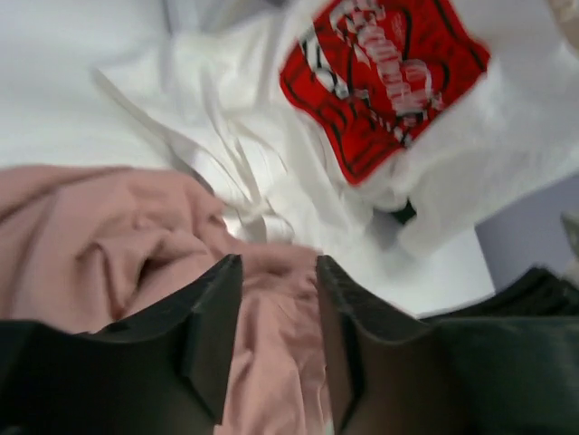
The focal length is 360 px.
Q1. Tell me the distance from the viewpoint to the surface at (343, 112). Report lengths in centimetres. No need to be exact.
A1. Roughly 47 centimetres.

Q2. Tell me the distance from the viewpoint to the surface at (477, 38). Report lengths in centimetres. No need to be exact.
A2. Roughly 41 centimetres.

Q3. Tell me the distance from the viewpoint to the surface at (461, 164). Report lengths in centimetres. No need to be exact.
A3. Roughly 42 centimetres.

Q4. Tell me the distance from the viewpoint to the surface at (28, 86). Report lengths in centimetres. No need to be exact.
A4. Roughly 31 centimetres.

